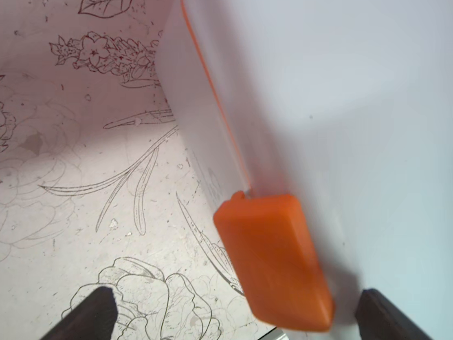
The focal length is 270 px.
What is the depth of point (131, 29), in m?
0.203
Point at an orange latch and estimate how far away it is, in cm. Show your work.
Pixel: (272, 260)
Opposite edges: (251, 198), (300, 330)
Size in the image = √((300 - 251)² + (330 - 198)²) = 141 px
Actual size ≈ 4.8 cm
Distance from the camera = focal length × actual size / size in the image = 270 × 4.8 / 141 = 9.2 cm
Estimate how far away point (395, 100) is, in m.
0.096
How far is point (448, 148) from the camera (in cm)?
10.9
